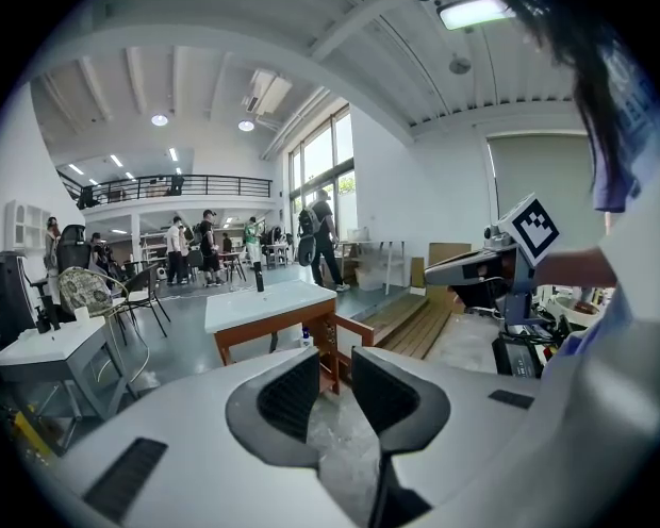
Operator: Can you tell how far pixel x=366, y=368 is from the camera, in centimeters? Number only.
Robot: 8.1
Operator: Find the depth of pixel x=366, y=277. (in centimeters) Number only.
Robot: 252.4
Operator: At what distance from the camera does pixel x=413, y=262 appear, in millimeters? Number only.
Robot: 2421
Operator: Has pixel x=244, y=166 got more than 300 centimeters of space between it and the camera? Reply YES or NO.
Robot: YES.
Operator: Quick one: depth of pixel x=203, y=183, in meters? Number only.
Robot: 4.495
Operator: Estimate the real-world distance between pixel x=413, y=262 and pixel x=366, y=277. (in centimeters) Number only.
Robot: 80.5
